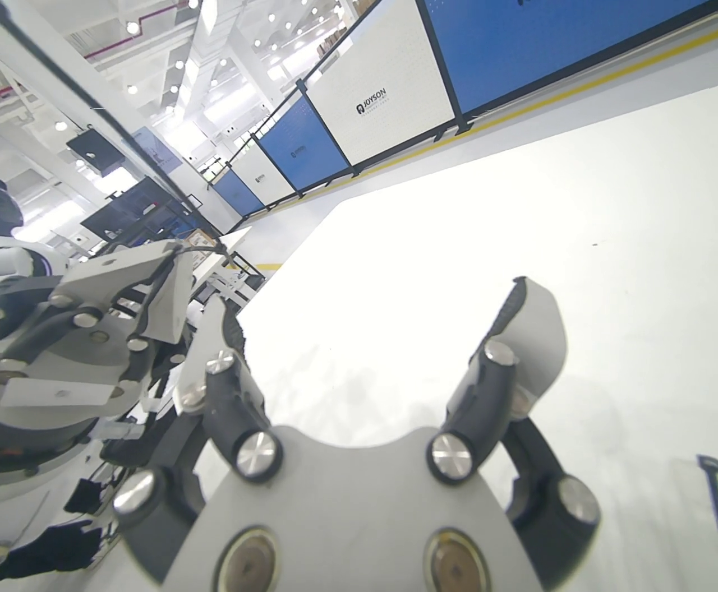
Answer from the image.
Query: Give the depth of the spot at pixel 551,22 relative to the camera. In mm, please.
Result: About 1500 millimeters
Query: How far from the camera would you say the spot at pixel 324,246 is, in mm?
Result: About 535 millimeters
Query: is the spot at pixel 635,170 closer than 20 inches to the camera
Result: Yes
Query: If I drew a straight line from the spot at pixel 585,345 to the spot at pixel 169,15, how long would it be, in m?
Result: About 7.599 meters
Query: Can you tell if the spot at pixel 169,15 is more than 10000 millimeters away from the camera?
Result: No
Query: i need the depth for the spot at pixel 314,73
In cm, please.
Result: About 236.7 centimeters
